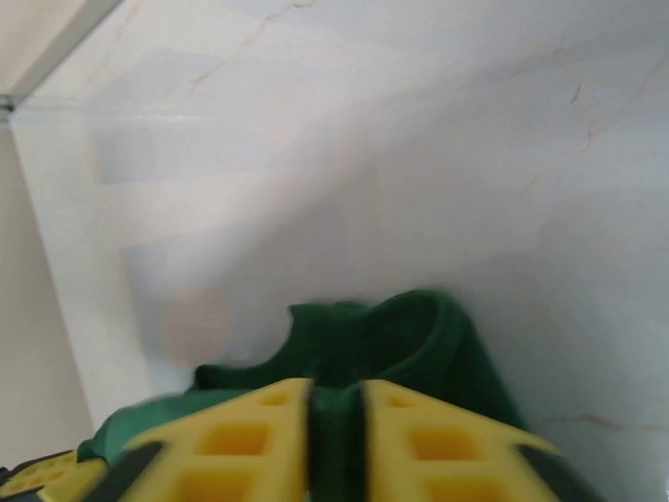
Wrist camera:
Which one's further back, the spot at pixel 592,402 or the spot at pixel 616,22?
That would be the spot at pixel 592,402.
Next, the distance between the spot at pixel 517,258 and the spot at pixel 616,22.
I'd say 7.2cm.
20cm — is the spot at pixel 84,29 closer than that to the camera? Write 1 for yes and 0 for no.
0
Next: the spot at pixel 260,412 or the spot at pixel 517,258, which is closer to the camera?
I'd say the spot at pixel 260,412.
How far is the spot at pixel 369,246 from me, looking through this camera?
I'd estimate 18.3cm.
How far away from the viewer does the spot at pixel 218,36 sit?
Maybe 21.7cm.
